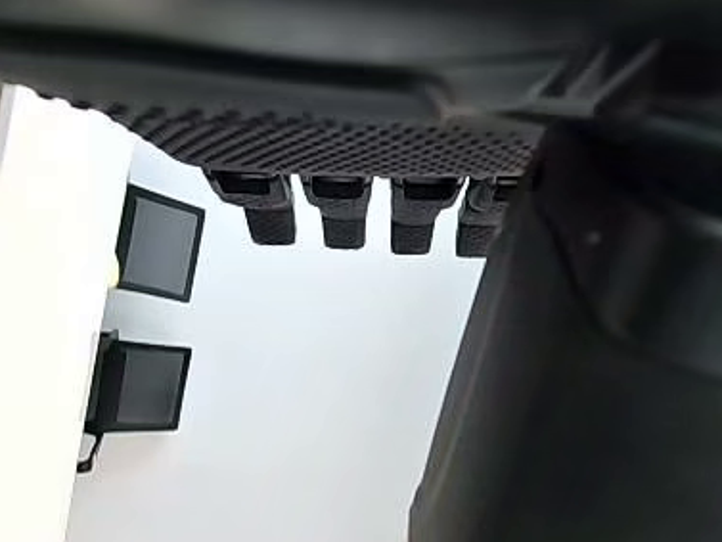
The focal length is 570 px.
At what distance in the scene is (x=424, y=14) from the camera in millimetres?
43

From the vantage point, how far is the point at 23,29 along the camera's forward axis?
47 mm

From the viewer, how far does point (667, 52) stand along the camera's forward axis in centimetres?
4.4

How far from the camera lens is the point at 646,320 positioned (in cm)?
4.1

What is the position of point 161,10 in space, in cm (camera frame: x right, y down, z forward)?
(-1.4, -1.8, 4.5)

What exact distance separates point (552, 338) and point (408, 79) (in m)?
0.024

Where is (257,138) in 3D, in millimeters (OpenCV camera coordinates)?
(-13, -17, 78)

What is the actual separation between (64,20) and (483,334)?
0.042m

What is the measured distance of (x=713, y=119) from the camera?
45 millimetres

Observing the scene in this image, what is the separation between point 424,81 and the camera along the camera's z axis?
0.048m

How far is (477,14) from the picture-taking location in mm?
43

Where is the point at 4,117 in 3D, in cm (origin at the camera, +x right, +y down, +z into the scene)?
(-19.8, -8.4, 34.4)

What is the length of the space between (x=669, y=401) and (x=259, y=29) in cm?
4.2

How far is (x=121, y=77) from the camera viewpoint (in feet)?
0.171

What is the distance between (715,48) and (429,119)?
23 millimetres

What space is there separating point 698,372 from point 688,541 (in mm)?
15

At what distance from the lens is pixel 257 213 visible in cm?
13.9

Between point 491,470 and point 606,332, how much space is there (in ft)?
0.054
